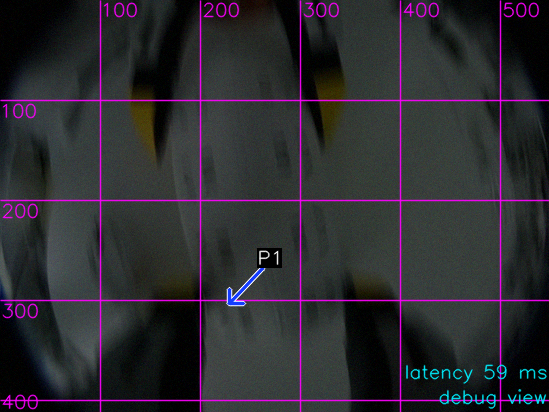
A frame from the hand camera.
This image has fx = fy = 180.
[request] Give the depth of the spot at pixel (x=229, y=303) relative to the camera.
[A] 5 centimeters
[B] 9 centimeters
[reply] [B]
